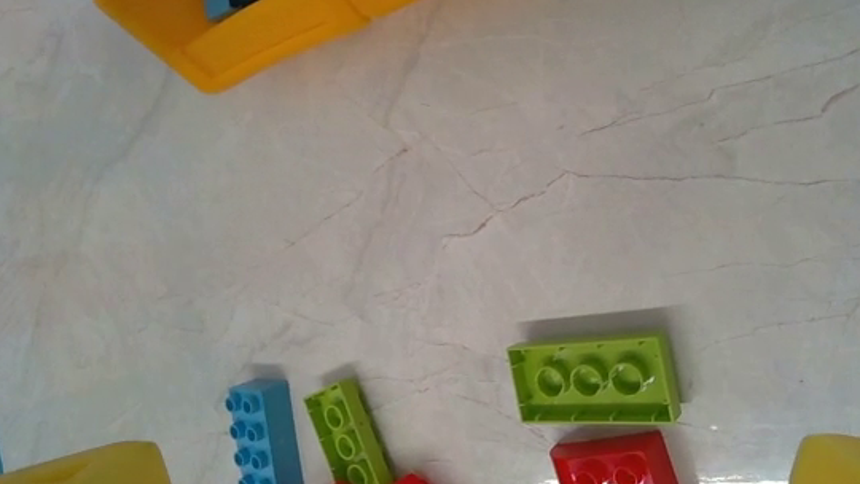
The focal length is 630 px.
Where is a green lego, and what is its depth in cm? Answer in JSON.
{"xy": [586, 379], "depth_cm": 24.2}
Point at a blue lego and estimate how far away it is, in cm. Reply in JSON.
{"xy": [268, 459], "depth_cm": 34.7}
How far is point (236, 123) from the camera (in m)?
0.362
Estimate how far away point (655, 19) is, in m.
0.220
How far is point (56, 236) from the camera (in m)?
0.515
